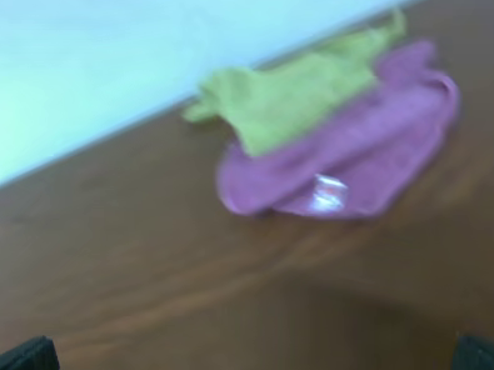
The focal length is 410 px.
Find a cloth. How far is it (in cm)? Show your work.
Pixel: (373, 145)
Endpoints: (243, 214), (457, 91)
Size in pixels = √((457 - 243)² + (214 - 91)²) = 247 px
Actual size ≈ 21.3 cm
Distance = focal length × actual size / size in pixels = 410 × 21.3 / 247 = 35.4 cm
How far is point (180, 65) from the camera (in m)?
0.550
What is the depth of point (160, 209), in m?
0.413
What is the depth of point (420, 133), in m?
0.345
